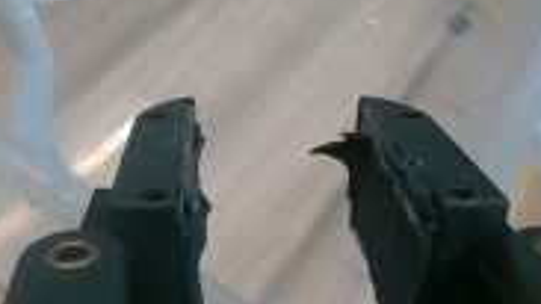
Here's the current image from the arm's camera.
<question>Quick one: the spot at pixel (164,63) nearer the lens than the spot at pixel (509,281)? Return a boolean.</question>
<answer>false</answer>
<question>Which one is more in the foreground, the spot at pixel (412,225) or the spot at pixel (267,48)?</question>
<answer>spot at pixel (412,225)</answer>
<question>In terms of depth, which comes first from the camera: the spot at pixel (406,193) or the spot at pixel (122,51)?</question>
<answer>spot at pixel (406,193)</answer>
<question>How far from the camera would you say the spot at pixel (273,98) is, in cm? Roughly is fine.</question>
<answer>31</answer>
